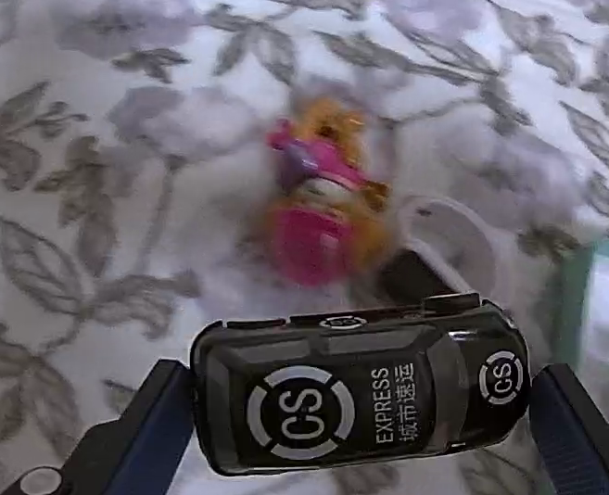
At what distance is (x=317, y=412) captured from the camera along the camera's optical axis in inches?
3.93

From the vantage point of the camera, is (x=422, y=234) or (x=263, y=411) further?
(x=422, y=234)

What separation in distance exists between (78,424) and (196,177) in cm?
11.6

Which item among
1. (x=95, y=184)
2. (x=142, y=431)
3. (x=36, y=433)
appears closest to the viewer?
(x=142, y=431)

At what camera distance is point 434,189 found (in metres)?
0.257

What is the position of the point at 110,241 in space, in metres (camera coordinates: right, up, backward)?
(-0.082, 0.002, -0.232)

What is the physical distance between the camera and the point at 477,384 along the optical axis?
0.328 ft

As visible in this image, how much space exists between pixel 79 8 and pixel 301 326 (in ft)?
0.795

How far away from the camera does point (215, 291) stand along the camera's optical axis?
9.05 inches

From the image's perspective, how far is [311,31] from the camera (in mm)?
279

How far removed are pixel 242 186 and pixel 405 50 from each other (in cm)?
11.9

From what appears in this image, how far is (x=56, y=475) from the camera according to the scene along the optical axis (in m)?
0.075

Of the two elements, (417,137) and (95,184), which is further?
(417,137)

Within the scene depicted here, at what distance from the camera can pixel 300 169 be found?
0.745ft

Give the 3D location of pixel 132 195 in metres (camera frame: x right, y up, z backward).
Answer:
(-0.075, 0.022, -0.240)

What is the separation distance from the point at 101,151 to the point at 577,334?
0.220 metres

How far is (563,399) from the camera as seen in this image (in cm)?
9.0

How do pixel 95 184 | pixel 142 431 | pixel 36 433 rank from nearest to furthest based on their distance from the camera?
1. pixel 142 431
2. pixel 36 433
3. pixel 95 184

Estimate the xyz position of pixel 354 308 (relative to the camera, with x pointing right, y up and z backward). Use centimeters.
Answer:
(2.1, -2.5, -23.4)

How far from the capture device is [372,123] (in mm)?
266

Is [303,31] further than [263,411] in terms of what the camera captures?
Yes

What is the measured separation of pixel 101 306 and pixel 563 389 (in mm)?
183

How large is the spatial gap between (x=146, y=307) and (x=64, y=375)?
0.045 m
